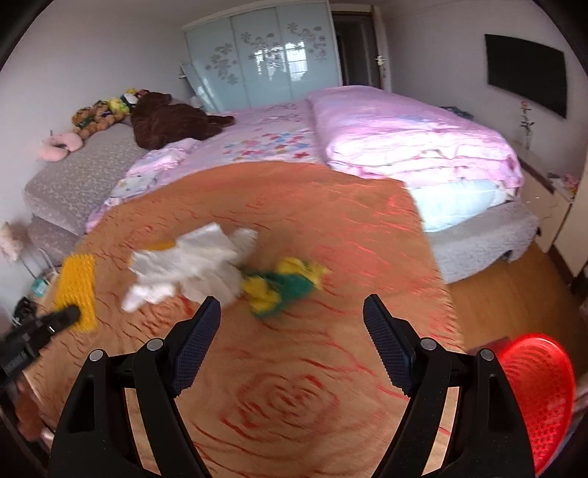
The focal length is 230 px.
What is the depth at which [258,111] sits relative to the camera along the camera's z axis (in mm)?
1809

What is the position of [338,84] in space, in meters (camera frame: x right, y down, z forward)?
(0.709, -2.419, 2.815)

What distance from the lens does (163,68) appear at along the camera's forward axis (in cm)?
183.7

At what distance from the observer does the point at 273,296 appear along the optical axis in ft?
0.52

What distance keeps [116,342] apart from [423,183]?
0.79 metres

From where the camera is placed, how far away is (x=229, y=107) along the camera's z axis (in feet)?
10.06

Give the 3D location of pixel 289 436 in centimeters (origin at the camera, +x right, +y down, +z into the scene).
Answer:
(-0.2, 12.6, 10.7)

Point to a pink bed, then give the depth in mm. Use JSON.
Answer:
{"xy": [386, 140], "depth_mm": 561}

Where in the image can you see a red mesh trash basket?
[540, 393]

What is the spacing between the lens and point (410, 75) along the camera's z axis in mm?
2367

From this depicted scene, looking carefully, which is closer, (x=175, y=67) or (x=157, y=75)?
(x=157, y=75)

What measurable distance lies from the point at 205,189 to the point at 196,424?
36.7 centimetres

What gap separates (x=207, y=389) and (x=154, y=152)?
1.38 metres

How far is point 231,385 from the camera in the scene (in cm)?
13.8

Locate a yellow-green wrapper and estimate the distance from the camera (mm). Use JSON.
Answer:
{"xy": [283, 287], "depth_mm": 166}

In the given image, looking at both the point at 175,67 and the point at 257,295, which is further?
the point at 175,67

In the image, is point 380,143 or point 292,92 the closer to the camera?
point 380,143

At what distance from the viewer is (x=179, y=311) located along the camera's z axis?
191mm

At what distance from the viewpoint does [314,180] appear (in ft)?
1.15

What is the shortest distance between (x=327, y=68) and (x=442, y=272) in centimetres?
334.2
